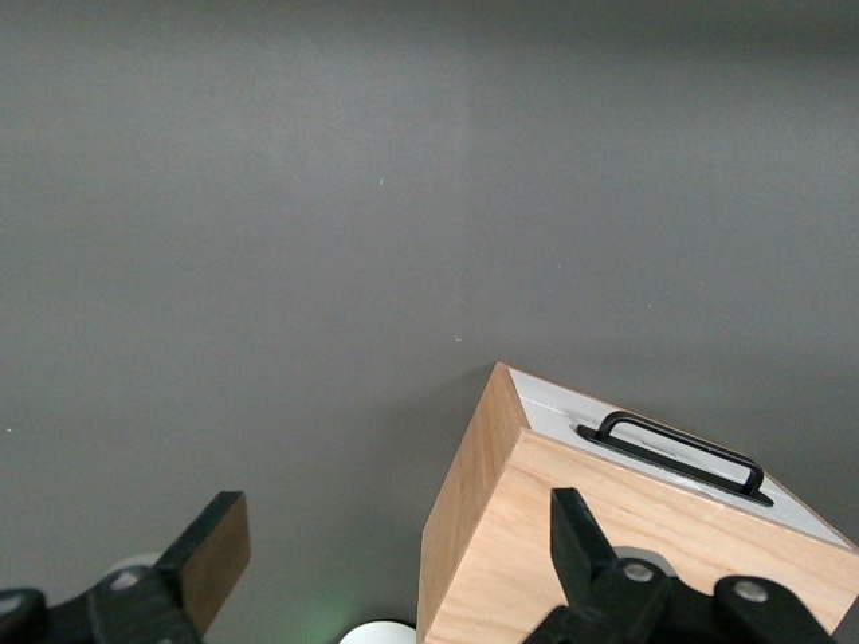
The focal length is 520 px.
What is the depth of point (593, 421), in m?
0.541
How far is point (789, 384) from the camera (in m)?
0.638
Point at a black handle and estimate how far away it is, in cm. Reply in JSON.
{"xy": [749, 489], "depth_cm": 49.1}
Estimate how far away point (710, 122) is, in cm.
57.5
